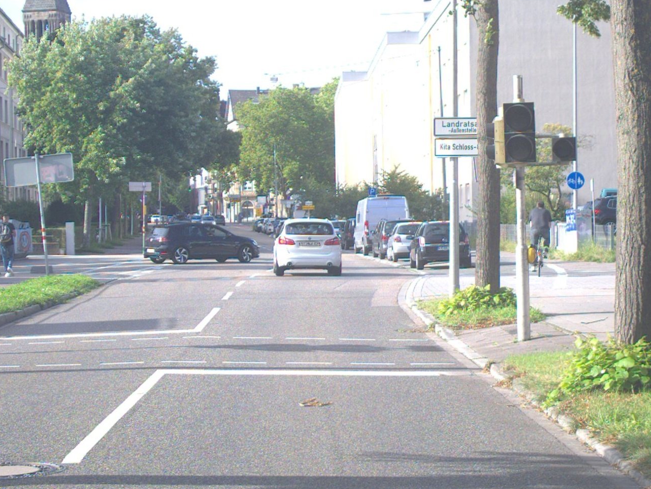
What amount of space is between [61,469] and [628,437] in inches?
154

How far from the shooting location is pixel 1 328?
27.1 metres

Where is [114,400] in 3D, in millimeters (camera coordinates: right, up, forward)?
(-1933, -1421, 15806)

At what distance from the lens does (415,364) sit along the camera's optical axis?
66.2ft

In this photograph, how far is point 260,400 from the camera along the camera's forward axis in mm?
15874

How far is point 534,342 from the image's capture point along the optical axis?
21.4m

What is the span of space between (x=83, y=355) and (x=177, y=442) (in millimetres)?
9592

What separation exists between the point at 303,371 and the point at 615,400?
5.95 m

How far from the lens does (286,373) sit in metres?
18.9

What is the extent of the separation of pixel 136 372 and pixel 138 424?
5305 mm

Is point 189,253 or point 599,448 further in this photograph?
point 189,253

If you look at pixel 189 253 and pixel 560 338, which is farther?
pixel 189 253

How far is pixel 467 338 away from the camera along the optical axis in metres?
24.0

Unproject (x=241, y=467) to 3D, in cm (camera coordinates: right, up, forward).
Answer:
(-55, -145, 1131)

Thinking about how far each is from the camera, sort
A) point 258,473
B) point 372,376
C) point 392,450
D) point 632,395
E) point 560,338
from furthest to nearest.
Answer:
point 560,338 > point 372,376 > point 632,395 > point 392,450 > point 258,473

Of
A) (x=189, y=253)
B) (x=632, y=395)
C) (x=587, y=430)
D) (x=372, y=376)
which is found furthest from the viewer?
(x=189, y=253)

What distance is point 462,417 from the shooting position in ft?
47.9

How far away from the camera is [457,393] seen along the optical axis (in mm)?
16648

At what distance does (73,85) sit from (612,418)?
6848 centimetres

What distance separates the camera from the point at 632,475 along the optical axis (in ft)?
36.1

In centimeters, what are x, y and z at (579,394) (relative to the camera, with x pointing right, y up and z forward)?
(205, -120, 1402)

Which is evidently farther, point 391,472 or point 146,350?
point 146,350

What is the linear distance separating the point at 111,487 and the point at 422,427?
3985 millimetres
